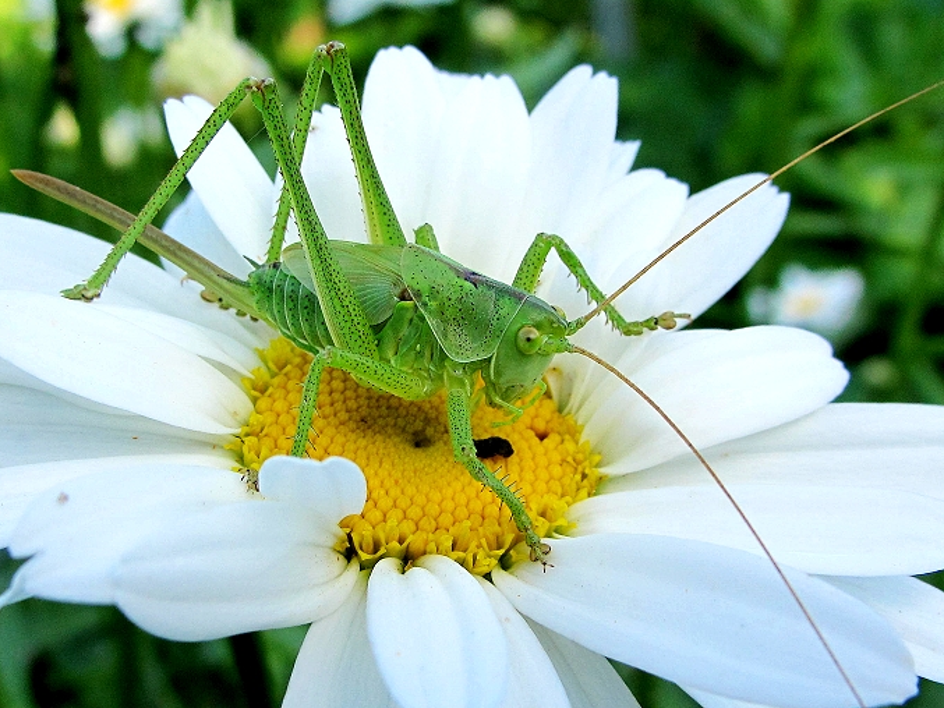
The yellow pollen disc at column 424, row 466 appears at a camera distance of 98 mm.
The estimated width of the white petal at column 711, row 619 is 8 mm.
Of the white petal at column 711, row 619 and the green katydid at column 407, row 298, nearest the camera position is the white petal.
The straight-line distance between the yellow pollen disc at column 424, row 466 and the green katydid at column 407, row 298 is 16 mm.
